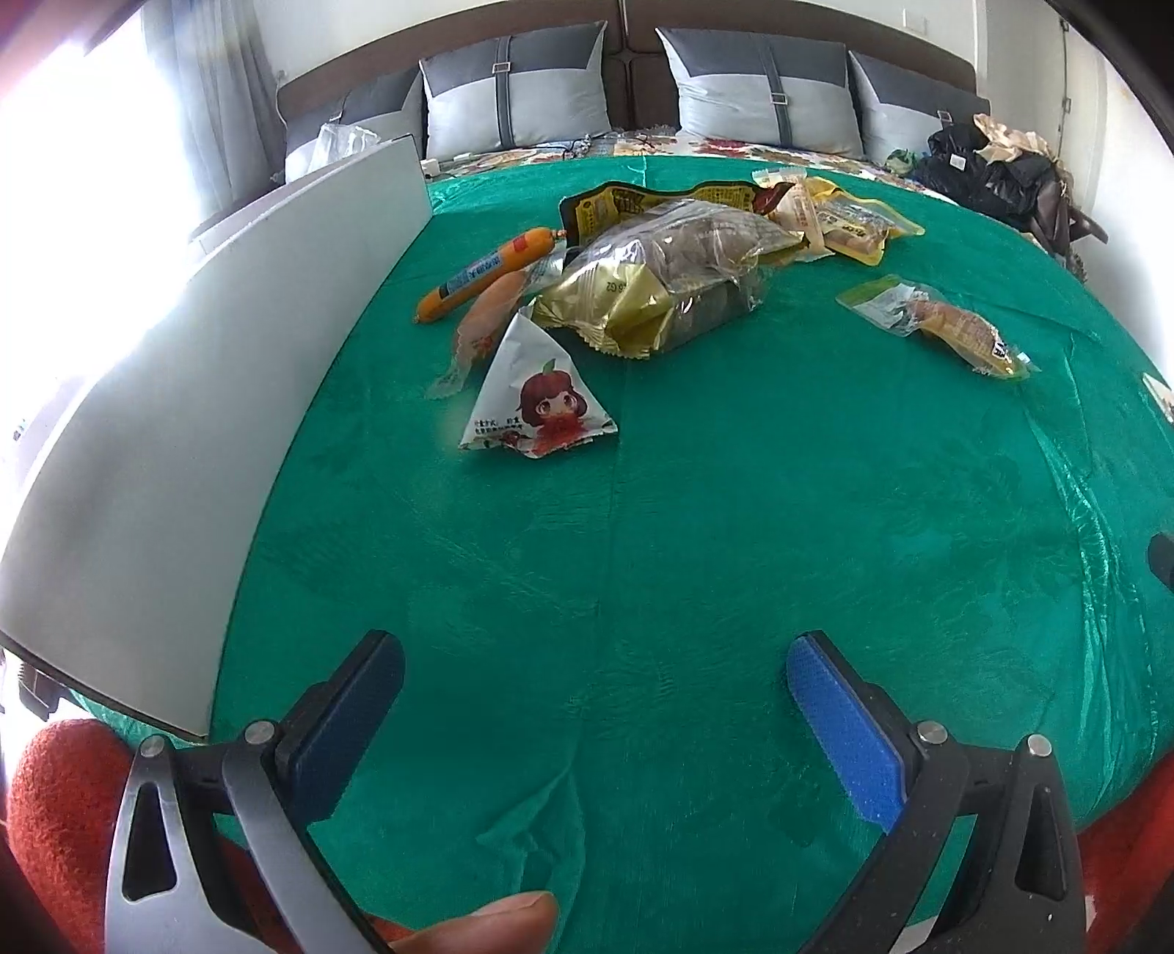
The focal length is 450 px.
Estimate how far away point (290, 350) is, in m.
0.175
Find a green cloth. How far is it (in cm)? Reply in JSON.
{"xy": [596, 733], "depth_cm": 10.3}
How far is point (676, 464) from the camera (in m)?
0.150
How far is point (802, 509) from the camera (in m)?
0.135
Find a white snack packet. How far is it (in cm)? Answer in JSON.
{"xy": [536, 405], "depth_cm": 14.6}
